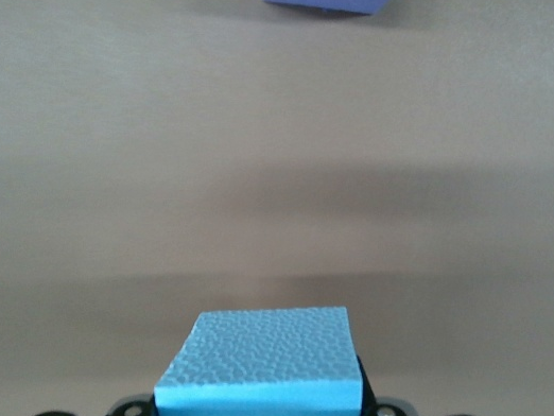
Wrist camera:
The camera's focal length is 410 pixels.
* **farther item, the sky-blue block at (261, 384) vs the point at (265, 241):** the point at (265, 241)
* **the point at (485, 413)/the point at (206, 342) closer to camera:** the point at (206, 342)
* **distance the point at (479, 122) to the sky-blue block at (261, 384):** 19.3 cm
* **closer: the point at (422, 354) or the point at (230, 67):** the point at (230, 67)
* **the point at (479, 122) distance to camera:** 23.1 cm
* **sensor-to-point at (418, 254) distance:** 24.6 cm
